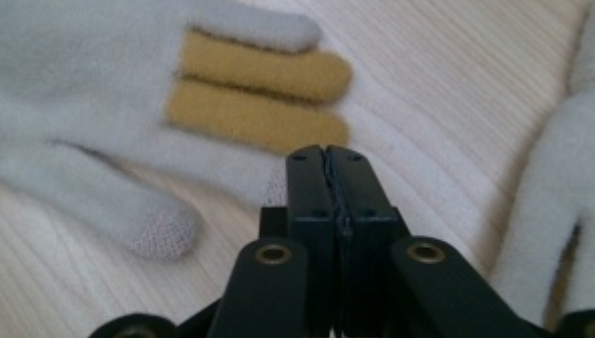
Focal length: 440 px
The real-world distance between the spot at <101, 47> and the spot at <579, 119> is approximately 179 mm.
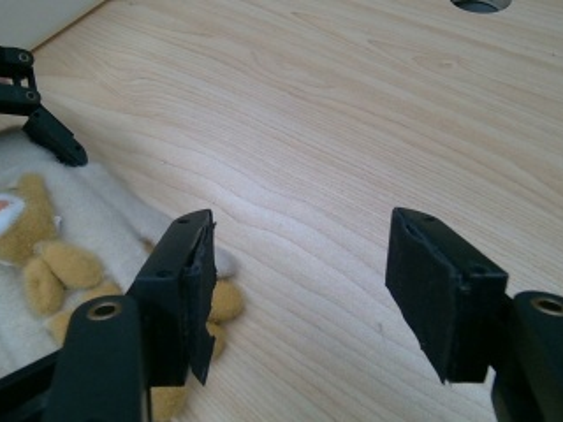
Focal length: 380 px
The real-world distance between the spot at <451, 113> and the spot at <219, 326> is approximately 203 mm.
